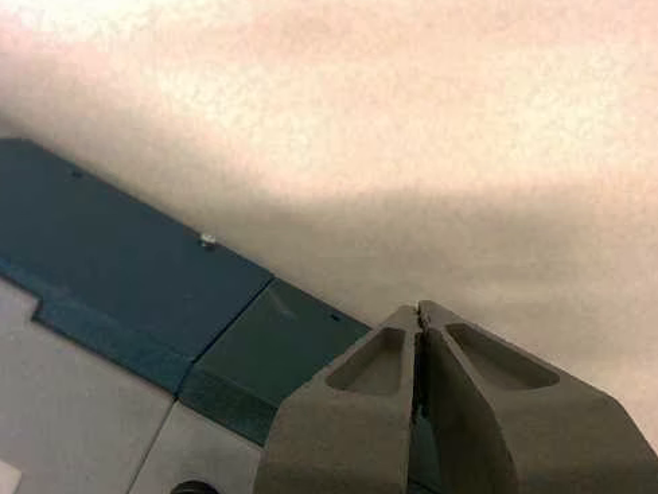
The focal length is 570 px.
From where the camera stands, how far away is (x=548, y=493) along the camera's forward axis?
0.069 metres

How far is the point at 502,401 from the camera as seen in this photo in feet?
0.272

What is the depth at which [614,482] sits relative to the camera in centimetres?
6.8

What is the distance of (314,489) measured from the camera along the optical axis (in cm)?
7.1

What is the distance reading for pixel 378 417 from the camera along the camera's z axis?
0.079m

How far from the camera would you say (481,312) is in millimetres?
190

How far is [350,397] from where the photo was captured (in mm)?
85

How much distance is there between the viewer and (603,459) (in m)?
0.069

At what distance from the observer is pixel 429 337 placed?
4.62 inches
